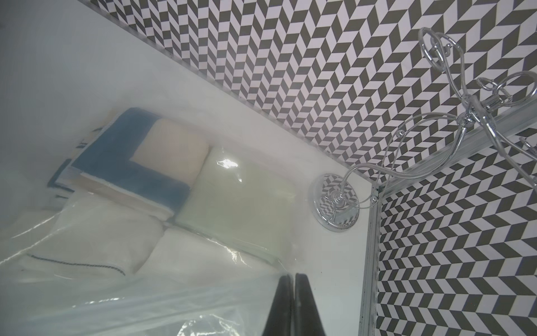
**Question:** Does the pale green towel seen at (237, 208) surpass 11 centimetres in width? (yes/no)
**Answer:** Yes.

